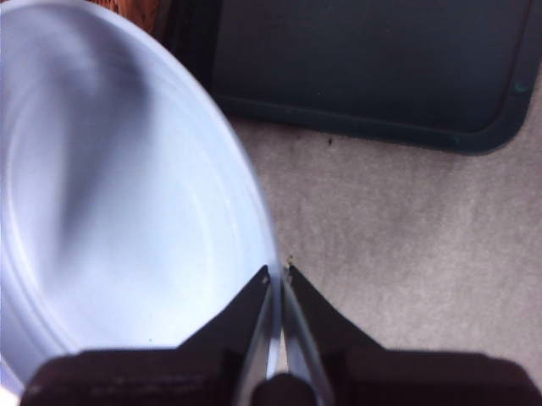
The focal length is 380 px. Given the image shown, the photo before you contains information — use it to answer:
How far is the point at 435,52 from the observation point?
0.229 metres

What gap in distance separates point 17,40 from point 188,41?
0.575 ft

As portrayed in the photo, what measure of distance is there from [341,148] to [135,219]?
0.471 feet

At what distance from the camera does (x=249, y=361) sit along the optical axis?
8.1cm

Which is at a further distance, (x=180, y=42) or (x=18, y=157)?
(x=180, y=42)

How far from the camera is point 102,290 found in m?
0.181

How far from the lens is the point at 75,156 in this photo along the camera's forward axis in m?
0.173

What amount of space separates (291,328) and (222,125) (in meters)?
0.062

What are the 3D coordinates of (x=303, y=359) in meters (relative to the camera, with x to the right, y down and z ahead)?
(0.006, 0.037, 0.091)

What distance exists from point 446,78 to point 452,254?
0.341 feet

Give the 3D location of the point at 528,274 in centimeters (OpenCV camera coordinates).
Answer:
(13.7, 4.0, 20.9)

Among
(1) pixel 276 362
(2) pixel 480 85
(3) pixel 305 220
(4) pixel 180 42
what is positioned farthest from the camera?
(4) pixel 180 42

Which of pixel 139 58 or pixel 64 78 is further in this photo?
pixel 64 78

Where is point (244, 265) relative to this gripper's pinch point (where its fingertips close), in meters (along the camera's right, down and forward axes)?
(-0.013, -0.001, 0.015)

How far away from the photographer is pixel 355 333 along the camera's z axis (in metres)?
0.086

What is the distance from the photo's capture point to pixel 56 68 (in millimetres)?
157

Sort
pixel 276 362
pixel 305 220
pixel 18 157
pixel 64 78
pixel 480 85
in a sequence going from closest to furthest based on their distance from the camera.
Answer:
pixel 276 362
pixel 64 78
pixel 18 157
pixel 480 85
pixel 305 220

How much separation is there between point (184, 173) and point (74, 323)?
101mm

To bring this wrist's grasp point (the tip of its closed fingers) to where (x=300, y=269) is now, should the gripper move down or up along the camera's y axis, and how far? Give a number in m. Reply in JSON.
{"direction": "down", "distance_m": 0.021}

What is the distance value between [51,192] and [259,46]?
17.5cm

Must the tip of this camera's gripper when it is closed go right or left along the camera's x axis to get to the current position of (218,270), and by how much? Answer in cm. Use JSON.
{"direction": "left", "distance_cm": 2.4}

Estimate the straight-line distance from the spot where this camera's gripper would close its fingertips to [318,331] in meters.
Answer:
0.048

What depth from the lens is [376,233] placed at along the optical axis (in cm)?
24.4

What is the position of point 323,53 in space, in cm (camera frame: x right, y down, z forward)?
(3.1, -10.0, 25.9)

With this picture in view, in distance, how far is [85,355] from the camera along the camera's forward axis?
0.057 meters

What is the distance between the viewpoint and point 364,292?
0.806 feet
